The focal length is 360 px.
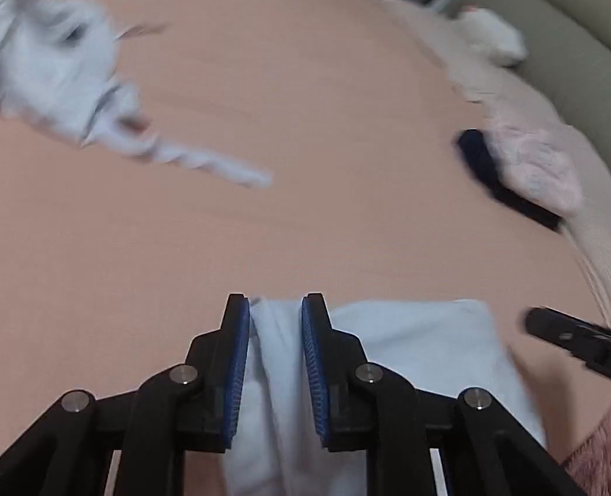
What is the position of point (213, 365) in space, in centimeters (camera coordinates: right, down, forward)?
(-2.3, 3.1, 8.8)

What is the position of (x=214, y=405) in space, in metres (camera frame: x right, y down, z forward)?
(-0.020, 0.036, 0.075)

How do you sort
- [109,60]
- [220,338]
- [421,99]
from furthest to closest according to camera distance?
[421,99], [109,60], [220,338]

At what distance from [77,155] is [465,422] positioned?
0.256 metres

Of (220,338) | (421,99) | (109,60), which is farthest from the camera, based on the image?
(421,99)

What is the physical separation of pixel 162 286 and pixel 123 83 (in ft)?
0.578

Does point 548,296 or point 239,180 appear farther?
point 548,296

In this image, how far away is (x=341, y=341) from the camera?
0.100 meters

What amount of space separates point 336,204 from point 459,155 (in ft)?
0.941

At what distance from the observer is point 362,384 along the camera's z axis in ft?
0.264

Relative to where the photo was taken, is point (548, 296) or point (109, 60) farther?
point (548, 296)

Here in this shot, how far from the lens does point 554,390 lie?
11.36 inches

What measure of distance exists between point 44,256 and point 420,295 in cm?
26.4

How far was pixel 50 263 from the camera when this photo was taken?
0.160m

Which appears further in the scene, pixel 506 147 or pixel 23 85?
pixel 506 147

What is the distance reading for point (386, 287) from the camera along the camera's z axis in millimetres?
264

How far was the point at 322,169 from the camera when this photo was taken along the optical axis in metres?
0.310

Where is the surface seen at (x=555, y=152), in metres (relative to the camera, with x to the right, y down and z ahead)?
(0.425, -0.145, 0.480)

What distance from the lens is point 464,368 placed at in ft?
0.686

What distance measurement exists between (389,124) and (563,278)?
34.5cm

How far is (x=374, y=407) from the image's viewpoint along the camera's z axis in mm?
75

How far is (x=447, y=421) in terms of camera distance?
7.4 centimetres

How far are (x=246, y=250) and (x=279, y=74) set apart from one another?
10.09 inches
